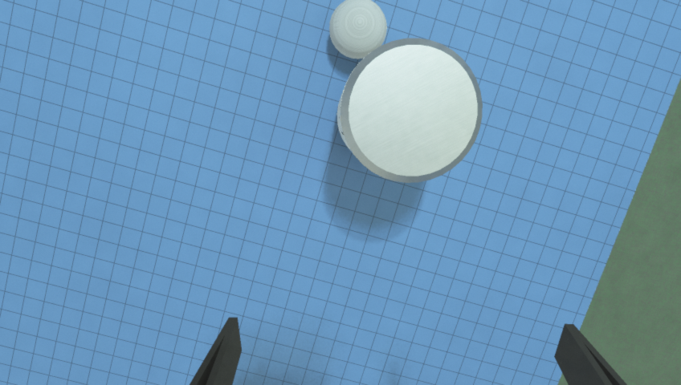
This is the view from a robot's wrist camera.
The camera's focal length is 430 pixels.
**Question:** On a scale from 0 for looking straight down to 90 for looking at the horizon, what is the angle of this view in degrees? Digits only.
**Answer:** 9

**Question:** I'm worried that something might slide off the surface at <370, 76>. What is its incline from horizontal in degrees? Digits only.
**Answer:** 0

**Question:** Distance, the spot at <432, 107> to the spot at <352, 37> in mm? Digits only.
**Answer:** 95

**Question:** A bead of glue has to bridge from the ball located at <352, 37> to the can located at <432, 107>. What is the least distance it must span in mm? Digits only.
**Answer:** 7

